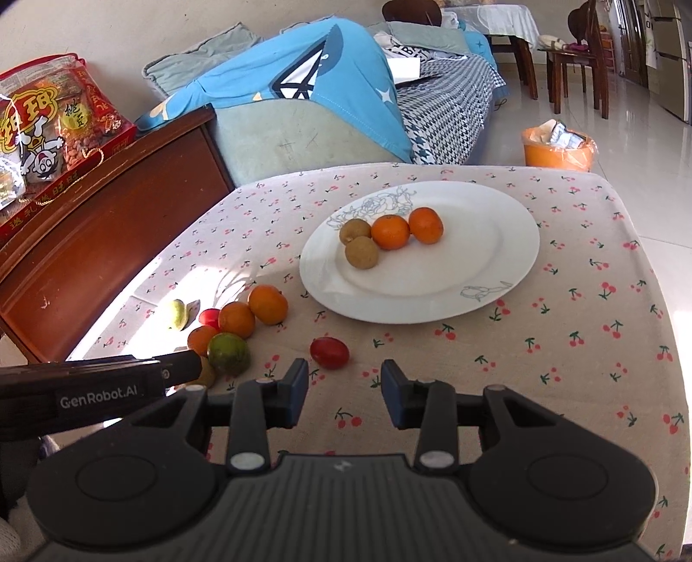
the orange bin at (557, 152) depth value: 55.1 cm
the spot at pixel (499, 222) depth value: 25.4 cm
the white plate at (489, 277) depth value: 20.7 cm
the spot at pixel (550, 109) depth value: 152.3 cm
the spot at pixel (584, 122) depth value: 128.1 cm
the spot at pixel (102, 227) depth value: 35.4 cm
